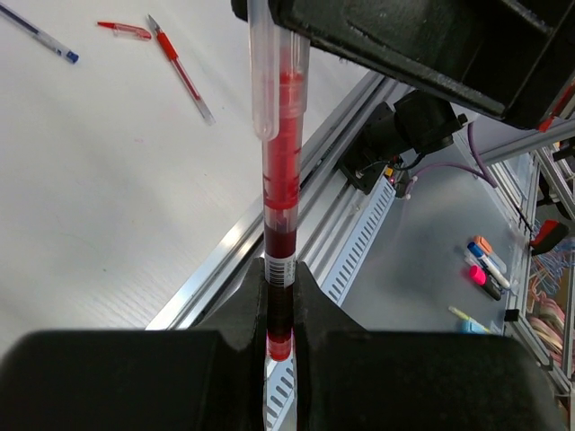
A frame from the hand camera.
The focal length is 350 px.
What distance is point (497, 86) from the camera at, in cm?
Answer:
10.1 centimeters
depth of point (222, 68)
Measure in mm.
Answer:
431 millimeters
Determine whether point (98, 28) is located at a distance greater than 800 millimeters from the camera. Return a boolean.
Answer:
false
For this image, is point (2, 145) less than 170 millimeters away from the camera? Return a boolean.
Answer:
false
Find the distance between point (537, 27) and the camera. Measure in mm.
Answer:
93 millimeters
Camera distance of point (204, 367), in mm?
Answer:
41 millimeters
